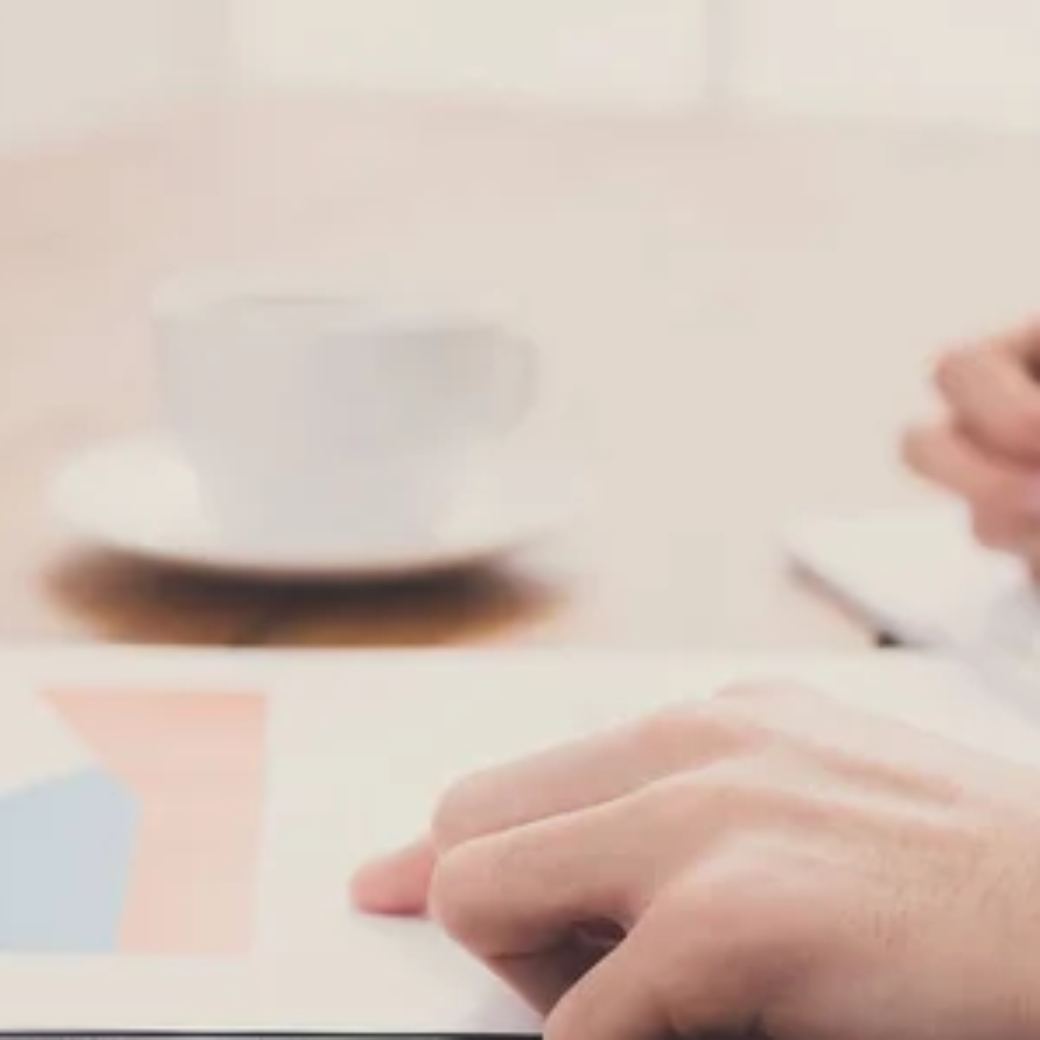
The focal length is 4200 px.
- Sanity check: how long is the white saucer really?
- Around 0.128 meters.
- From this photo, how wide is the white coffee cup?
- Around 0.089 meters.
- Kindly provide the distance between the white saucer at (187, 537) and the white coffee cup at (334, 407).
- Around 0.049 meters.
